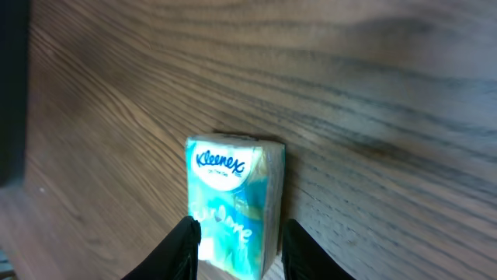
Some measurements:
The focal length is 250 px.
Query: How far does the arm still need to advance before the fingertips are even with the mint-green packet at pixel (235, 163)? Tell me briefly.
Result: Roughly 3.7 cm.
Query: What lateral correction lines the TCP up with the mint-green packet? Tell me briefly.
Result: From here, 0.5 cm to the left.
